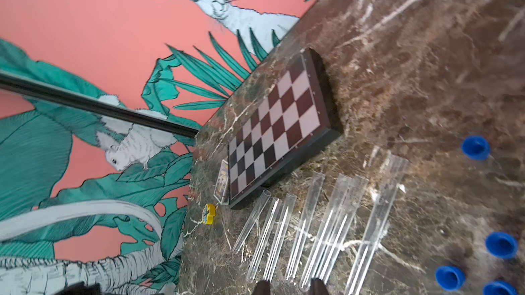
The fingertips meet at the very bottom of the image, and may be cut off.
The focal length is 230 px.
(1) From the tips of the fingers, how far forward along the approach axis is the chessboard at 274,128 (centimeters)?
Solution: 29.5 cm
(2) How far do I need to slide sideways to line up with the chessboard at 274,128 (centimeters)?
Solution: left 2.2 cm
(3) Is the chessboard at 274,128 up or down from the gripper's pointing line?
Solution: down
